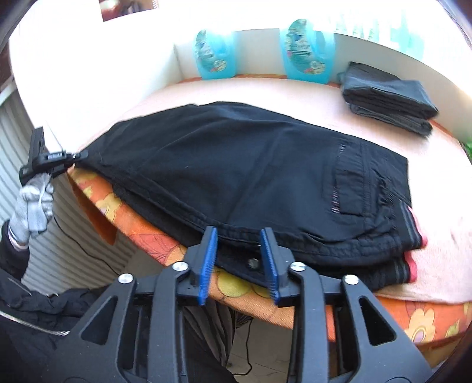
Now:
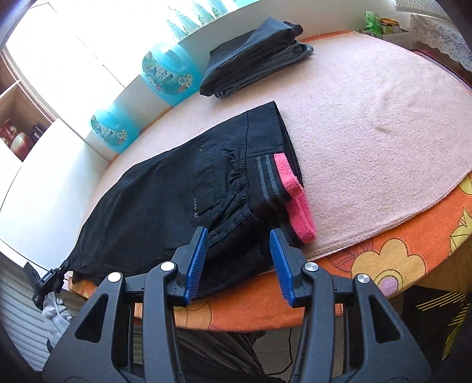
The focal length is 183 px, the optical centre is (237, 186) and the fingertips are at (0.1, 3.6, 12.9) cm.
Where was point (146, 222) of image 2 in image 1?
[262, 176]
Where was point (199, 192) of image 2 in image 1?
[344, 191]
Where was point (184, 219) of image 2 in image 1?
[319, 205]
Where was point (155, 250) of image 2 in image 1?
[272, 217]
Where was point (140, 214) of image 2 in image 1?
[250, 161]
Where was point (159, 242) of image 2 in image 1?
[282, 211]
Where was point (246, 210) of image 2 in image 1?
[398, 240]
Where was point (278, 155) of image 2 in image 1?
[410, 208]
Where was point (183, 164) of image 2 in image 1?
[318, 147]
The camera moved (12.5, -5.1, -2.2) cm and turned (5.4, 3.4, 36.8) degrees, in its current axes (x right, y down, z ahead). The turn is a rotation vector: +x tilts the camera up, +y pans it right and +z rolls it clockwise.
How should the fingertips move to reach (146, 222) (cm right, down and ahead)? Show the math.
Match in image 1: (262, 176)
Lens distortion: too large to triangulate
Estimated depth ≈ 21.9 cm
Right of the camera ≈ -12.1 cm
Down from the camera ≈ 4.8 cm
Offset = (right, down, depth) - fingertips = (-12.1, 4.8, 21.9) - (0.1, 3.6, 12.9) = (-12.2, 1.2, 9.0) cm
Would the fingertips close on that exact spot? no
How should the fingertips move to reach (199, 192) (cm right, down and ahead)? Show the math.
Match in image 1: (344, 191)
Lens distortion: too large to triangulate
Estimated depth ≈ 18.9 cm
Right of the camera = (x - centre x) × depth / focal length = (199 - 237) × 18.9 / 183 = -3.9 cm
Down from the camera = (y - centre y) × depth / focal length = (192 - 186) × 18.9 / 183 = 0.6 cm
Offset = (right, down, depth) - fingertips = (-3.9, 0.6, 18.9) - (0.1, 3.6, 12.9) = (-4.0, -3.0, 6.0) cm
Would the fingertips close on that exact spot? no
